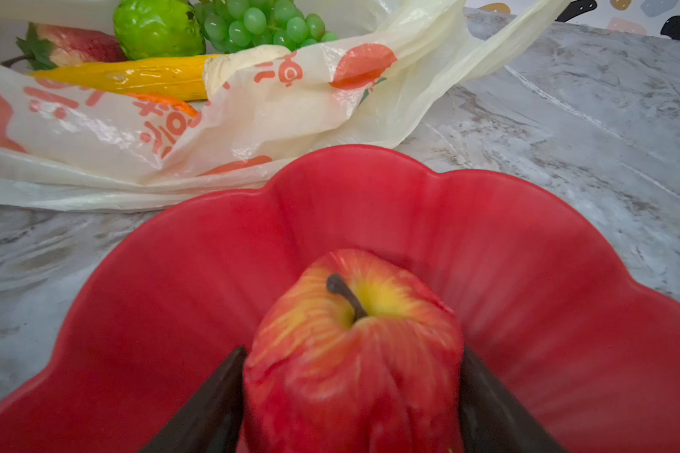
which is farther from the gripper fingertips, the green fruit near 156,25 or the red plate near 629,376? Answer: The green fruit
Of the two objects the strawberry near 55,46 and the red apple, which is at the greater distance from the gripper's fingertips? Answer: The strawberry
